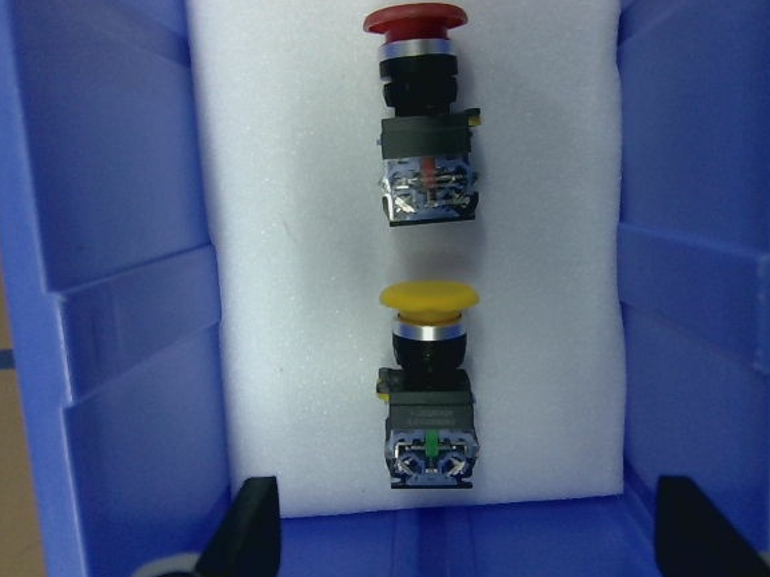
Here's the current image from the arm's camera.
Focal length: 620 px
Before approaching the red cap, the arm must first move 13 millimeters to the left and 136 millimeters up.
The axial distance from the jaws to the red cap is 72 millimeters.
